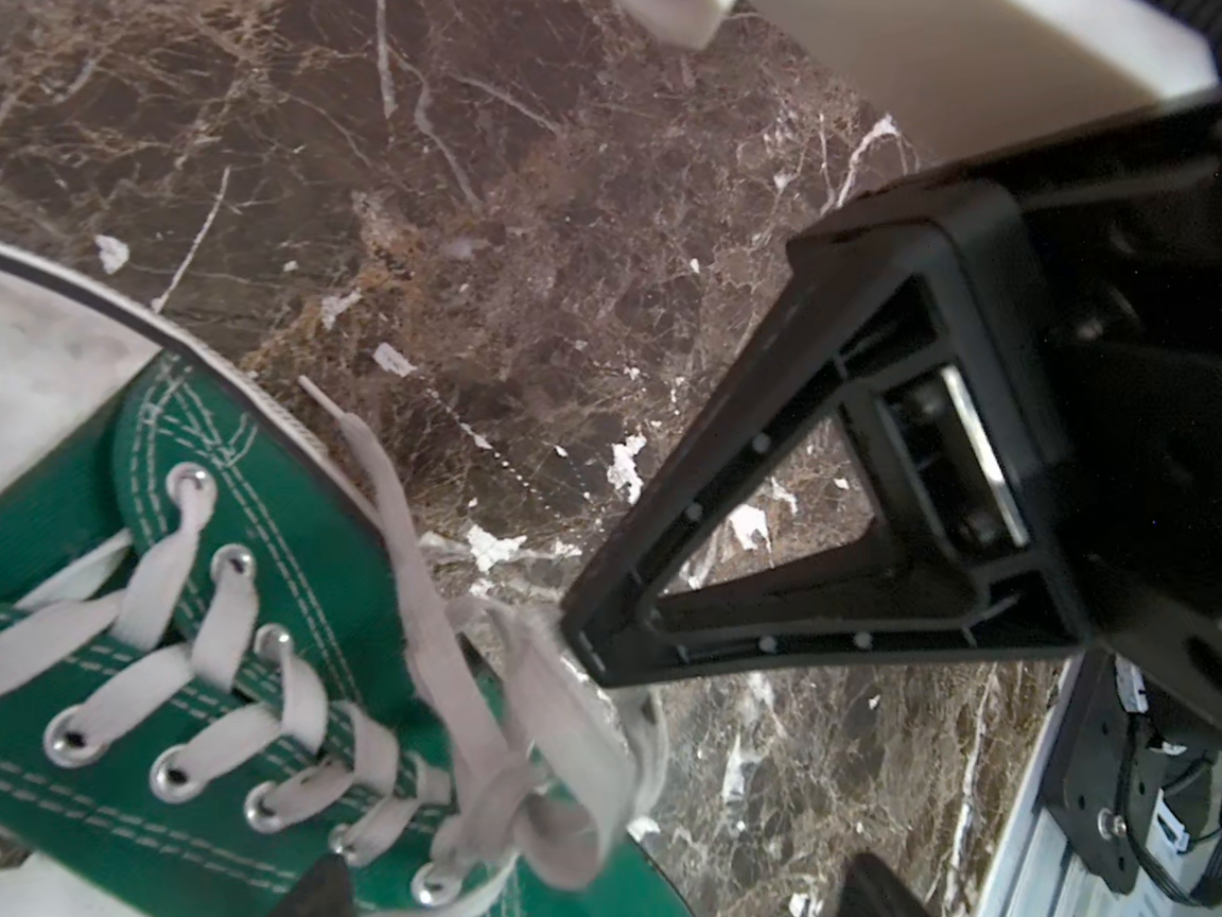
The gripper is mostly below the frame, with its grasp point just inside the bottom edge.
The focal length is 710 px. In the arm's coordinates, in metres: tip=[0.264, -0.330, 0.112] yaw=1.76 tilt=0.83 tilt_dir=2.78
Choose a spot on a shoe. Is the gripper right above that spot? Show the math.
Shoe: pixel (42, 573)
Going straight down, the gripper lands at: (462, 830)
Gap right in the image ≈ -0.071 m
Gap up in the image ≈ 0.043 m
Image right, in the arm's axes = (cos(yaw), sin(yaw)) = (cos(1.76), sin(1.76)) = (-0.188, 0.982)
Image up, in the arm's axes = (-sin(yaw), cos(yaw)) = (-0.982, -0.188)
Move = gap right × image right + gap up × image up = -0.071 × (-0.188, 0.982) + 0.043 × (-0.982, -0.188) = (-0.029, -0.078) m
Target = tip + move = (0.264, -0.330) + (-0.029, -0.078) = (0.235, -0.408) m
Distance to move = √((-0.029)² + (-0.078)²) = 0.083 m
Lined up (within 0.02 m)? 0.083 ≥ 0.02, so no
